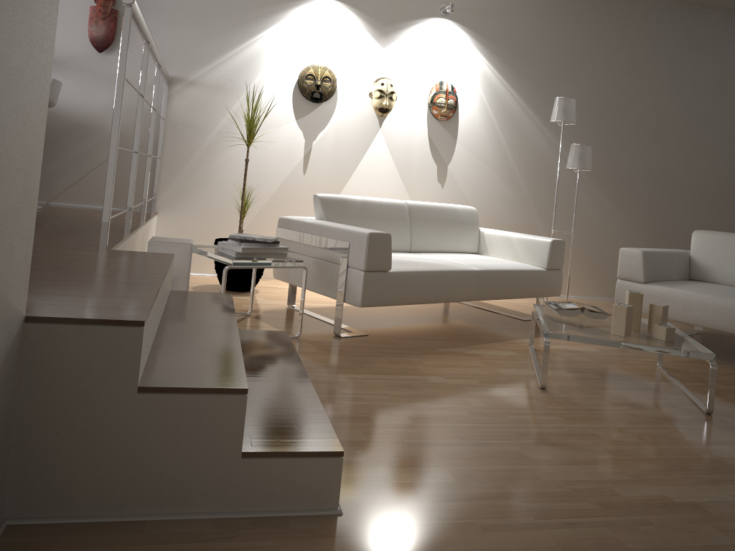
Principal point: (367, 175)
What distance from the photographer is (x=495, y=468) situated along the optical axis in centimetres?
189

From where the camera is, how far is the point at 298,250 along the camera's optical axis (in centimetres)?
369

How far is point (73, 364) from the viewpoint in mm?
1405

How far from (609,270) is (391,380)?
371 cm

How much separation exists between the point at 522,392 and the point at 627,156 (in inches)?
145

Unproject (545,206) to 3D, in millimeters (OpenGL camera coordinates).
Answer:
(1573, -283, -5564)

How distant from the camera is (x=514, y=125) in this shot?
549 centimetres

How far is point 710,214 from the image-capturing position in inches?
236

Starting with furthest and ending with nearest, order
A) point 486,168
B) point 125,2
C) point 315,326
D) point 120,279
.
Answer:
point 486,168, point 315,326, point 125,2, point 120,279

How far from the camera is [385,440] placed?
203 cm

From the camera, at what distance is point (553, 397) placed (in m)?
2.65

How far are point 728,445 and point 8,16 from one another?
2.60 m

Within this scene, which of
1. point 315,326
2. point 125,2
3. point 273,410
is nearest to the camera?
point 273,410

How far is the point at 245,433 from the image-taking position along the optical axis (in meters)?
1.60

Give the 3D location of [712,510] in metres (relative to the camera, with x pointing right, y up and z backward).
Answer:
(0.97, -0.94, -1.76)

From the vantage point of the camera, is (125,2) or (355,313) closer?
(125,2)

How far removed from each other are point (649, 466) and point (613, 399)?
702mm

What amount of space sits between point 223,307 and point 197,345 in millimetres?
551

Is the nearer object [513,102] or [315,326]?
[315,326]

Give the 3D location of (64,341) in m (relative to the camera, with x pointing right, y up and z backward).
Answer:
(-0.67, -0.37, -1.40)

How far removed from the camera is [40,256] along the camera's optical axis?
2203mm

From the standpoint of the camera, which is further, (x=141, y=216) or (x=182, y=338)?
(x=141, y=216)

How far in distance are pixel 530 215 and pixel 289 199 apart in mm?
2128
